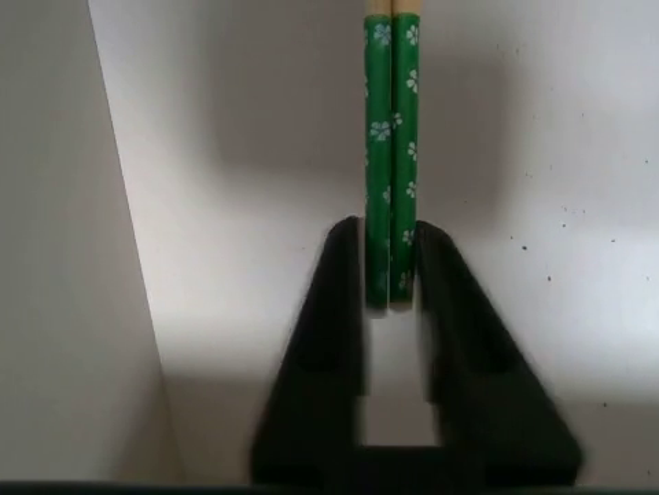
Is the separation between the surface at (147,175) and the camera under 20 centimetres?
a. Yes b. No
a. Yes
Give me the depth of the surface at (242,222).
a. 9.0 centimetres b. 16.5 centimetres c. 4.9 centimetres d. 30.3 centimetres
b. 16.5 centimetres
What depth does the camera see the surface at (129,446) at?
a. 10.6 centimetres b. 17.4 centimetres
b. 17.4 centimetres
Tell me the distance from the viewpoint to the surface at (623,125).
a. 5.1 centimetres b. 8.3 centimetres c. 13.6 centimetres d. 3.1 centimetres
c. 13.6 centimetres
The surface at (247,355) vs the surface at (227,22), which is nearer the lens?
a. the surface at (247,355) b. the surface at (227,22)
b. the surface at (227,22)
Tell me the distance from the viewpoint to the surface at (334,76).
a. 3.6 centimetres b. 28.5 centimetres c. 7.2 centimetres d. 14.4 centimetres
d. 14.4 centimetres
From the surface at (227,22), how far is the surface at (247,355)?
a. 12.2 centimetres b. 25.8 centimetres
a. 12.2 centimetres
